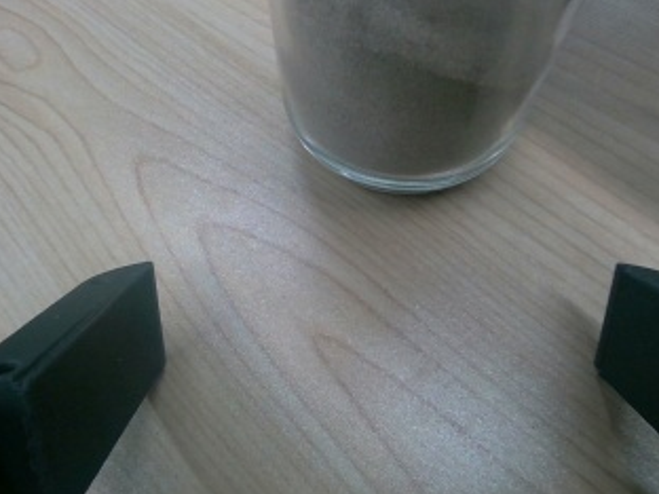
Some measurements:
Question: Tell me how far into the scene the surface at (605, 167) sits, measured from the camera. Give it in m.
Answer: Somewhere near 0.094 meters.

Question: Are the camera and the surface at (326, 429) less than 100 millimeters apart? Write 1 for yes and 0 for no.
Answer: 1

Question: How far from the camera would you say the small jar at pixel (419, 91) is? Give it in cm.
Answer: Roughly 6.6 centimeters.

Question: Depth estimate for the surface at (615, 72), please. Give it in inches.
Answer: Estimated at 4.2 inches.

